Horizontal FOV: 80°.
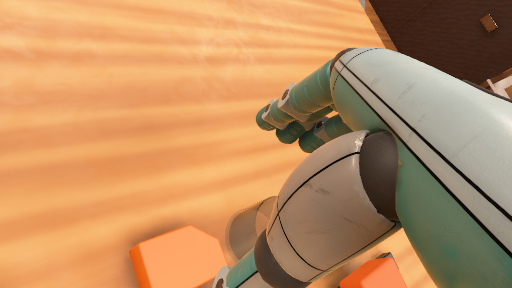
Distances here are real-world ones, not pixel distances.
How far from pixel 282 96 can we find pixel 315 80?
0.04 meters

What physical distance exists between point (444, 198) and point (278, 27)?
0.62m

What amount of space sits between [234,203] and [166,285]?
0.15 m

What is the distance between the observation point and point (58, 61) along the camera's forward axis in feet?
1.21

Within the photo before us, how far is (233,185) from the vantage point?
1.391 feet

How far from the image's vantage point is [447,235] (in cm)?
6.2

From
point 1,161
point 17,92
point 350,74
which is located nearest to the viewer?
point 350,74

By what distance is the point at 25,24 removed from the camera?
366 millimetres

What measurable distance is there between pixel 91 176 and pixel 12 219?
0.08 metres

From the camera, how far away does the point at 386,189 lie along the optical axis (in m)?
0.08

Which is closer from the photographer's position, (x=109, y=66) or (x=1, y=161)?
(x=1, y=161)

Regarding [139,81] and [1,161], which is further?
[139,81]

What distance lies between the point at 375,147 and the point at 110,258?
12.37 inches

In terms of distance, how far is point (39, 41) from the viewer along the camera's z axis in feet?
1.20

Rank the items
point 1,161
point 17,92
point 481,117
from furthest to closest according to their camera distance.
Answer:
point 17,92 > point 1,161 > point 481,117

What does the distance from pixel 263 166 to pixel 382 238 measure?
0.38 meters

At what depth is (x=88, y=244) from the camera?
0.31 m

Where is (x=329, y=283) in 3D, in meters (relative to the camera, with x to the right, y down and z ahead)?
(0.106, 0.201, 0.440)

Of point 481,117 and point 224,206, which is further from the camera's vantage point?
point 224,206

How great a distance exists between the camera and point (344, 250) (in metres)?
0.09

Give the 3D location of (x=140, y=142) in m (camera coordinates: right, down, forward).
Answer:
(-0.144, -0.002, 0.380)

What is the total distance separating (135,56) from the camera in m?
0.43

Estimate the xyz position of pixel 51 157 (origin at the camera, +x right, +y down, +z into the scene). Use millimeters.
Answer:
(-216, 14, 323)
